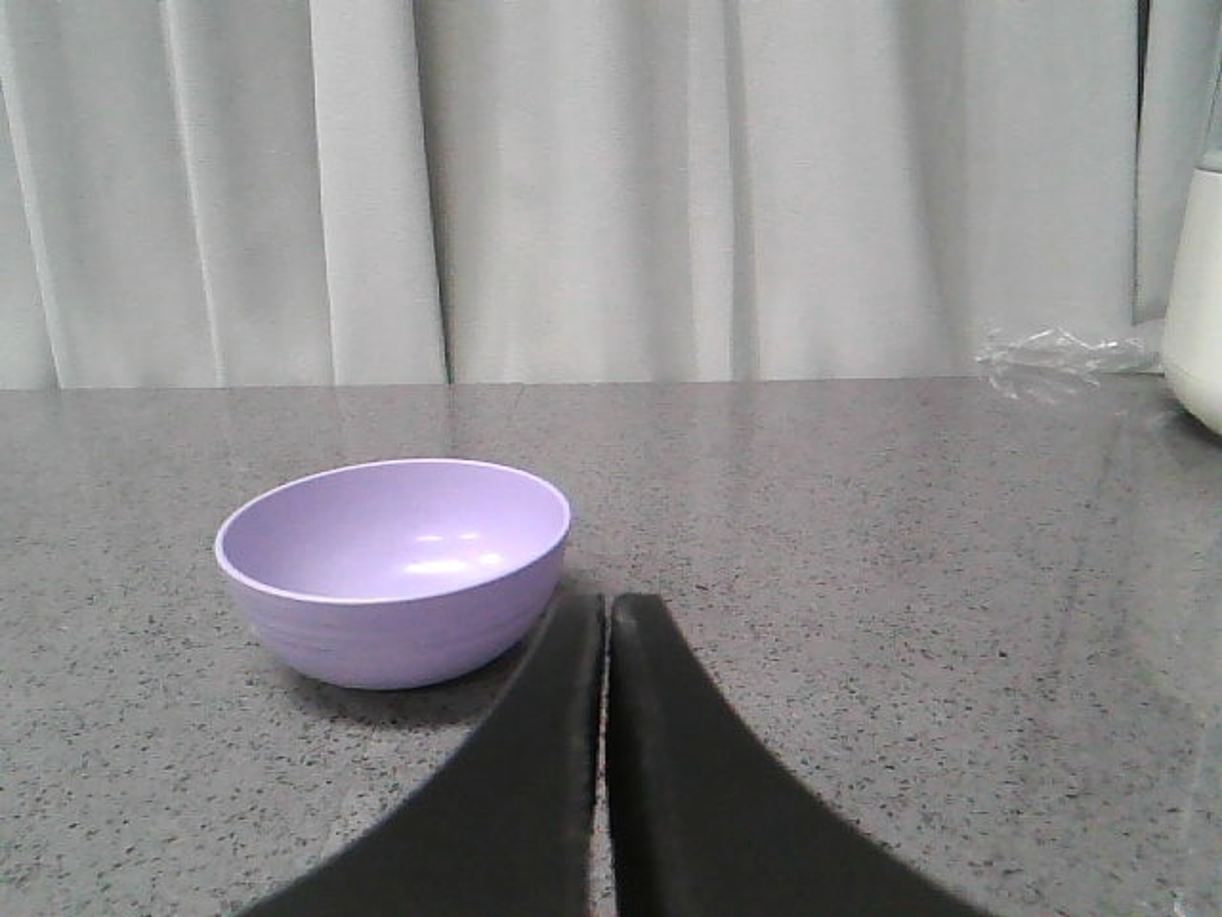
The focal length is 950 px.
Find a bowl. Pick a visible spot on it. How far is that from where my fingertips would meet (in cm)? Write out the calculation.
Where the fingertips would meet: pixel (609, 670), depth ≈ 12.0 cm
Bowl: pixel (396, 566), depth ≈ 41.5 cm
Ahead = object depth − fingertip depth = 41.5 − 12.0 = 29.5 cm
Right of the fingertips ≈ -9.3 cm
Down from the fingertips ≈ 2.8 cm
Total distance = √(ahead² + right² + down²) = √(29.5² + (-9.3)² + 2.8²) = 31.1 cm
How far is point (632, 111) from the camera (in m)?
0.73
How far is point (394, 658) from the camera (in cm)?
32.0
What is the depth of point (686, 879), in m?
0.06
